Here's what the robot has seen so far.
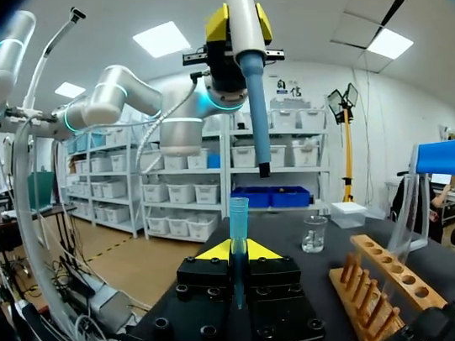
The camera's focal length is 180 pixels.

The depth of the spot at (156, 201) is 2.12 m.
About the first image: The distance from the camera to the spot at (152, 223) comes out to 2.14 m.
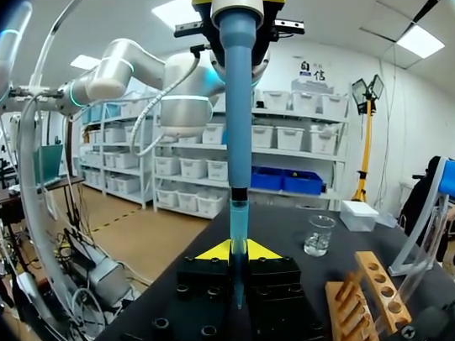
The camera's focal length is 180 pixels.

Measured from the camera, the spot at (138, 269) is 1.15 m away.
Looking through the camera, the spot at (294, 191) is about 1.71 m away.
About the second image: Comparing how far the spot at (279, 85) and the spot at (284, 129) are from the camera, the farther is the spot at (279, 85).
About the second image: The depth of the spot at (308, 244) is 0.35 m.
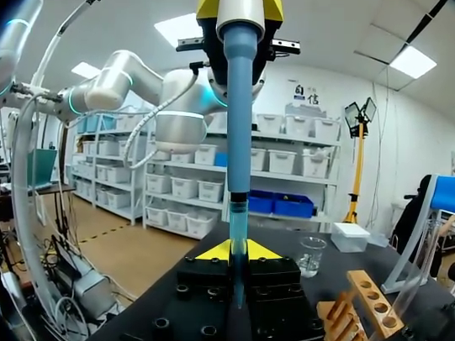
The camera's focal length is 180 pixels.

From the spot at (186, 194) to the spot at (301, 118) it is 1.56 m.
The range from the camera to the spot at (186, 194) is 2.04 m.
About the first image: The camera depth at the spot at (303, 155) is 1.75 m.
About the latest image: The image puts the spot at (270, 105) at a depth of 2.30 m.
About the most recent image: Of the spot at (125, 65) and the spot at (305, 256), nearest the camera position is the spot at (305, 256).
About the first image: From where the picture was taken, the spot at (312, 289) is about 0.23 m away.
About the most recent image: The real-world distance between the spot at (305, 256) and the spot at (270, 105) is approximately 2.30 m.
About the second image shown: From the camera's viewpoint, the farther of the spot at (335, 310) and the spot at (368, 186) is the spot at (368, 186).
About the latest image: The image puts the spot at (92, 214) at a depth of 2.27 m.
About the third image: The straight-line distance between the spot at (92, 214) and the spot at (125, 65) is 2.89 m.
